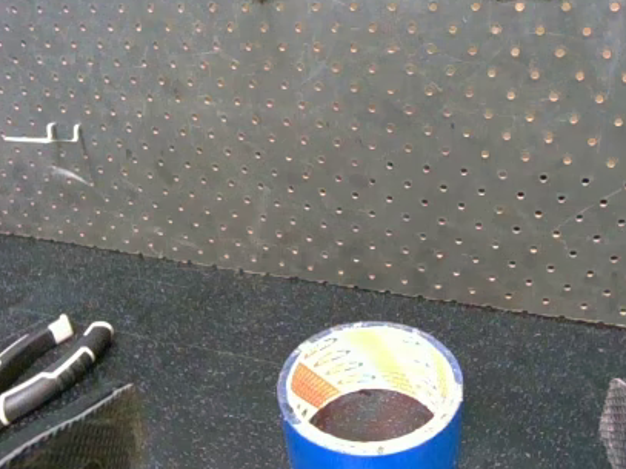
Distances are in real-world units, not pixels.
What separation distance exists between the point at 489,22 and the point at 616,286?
0.640ft

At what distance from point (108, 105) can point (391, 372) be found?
1.035ft

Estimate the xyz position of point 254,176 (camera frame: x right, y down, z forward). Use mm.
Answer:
(-44, -46, 406)

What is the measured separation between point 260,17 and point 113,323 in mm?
250

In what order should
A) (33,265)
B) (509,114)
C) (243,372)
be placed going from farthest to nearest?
(33,265) → (243,372) → (509,114)

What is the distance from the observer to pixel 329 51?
341mm

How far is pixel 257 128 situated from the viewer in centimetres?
38.7

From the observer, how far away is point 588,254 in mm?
322

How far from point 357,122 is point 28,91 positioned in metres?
0.297

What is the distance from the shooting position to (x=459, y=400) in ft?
0.768

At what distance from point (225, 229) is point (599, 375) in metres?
0.305

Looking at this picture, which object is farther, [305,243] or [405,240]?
[305,243]

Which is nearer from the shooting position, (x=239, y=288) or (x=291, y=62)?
(x=291, y=62)

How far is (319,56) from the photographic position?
1.132 ft

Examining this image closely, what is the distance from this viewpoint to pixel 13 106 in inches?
18.67

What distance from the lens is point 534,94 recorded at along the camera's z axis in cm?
29.8

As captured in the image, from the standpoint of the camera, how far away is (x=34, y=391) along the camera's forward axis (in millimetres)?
329

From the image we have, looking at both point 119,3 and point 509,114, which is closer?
point 509,114

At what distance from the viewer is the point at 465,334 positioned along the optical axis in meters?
0.348

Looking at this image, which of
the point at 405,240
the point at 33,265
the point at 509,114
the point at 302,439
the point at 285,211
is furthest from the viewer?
the point at 33,265

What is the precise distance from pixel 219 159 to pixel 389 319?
0.605 feet

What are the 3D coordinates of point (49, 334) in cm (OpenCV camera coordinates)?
(-18.5, 7.1, 38.0)

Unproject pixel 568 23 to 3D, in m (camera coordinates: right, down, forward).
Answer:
(0.148, -0.122, 0.275)
